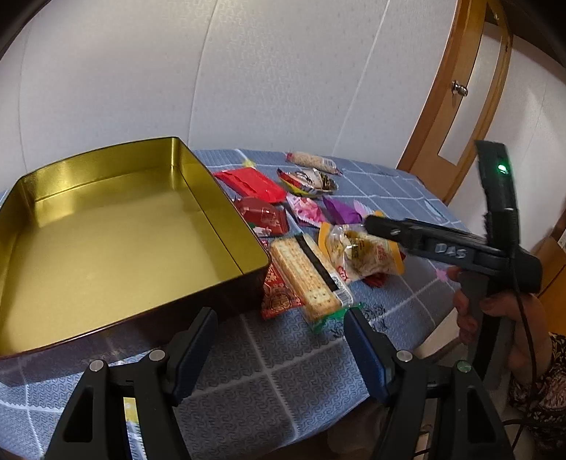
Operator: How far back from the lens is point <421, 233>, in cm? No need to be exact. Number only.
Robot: 14
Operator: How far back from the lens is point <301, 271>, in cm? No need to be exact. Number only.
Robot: 20
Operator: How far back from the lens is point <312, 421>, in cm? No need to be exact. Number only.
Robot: 11
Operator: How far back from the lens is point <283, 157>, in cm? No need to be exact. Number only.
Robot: 45
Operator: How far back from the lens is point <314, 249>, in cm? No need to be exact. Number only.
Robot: 22
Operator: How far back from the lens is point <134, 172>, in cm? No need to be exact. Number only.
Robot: 28
